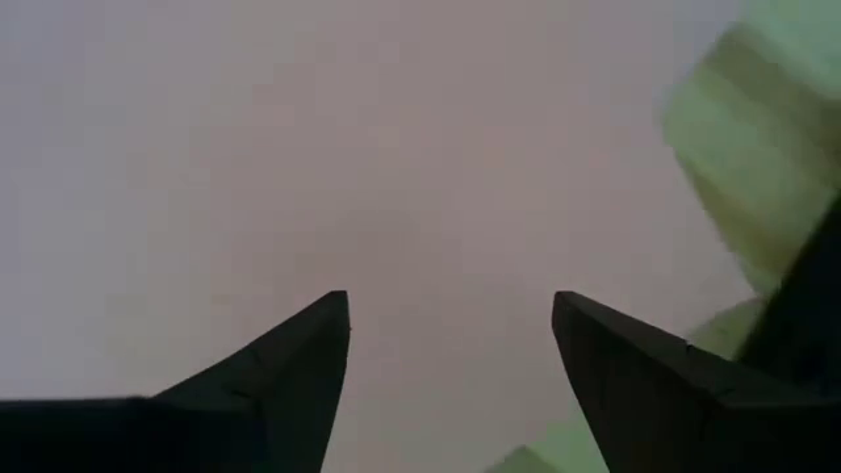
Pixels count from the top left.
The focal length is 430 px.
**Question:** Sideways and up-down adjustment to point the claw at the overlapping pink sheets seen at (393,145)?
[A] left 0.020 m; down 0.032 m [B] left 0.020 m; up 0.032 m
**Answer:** [B]

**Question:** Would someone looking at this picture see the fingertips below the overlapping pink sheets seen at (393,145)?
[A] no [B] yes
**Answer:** [B]

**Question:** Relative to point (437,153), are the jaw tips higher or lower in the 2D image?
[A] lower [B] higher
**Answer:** [A]

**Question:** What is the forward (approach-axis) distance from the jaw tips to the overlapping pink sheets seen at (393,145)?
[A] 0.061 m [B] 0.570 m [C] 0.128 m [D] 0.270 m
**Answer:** [A]

